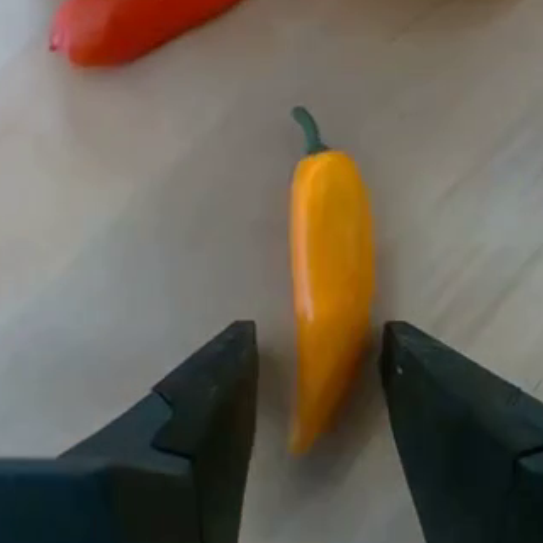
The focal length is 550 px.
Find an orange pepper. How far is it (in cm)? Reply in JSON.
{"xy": [331, 267], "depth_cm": 10.2}
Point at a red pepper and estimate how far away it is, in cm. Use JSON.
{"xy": [175, 2], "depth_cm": 11.4}
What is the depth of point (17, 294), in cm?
11.3
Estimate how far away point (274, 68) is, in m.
0.118
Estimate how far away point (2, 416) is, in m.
0.110
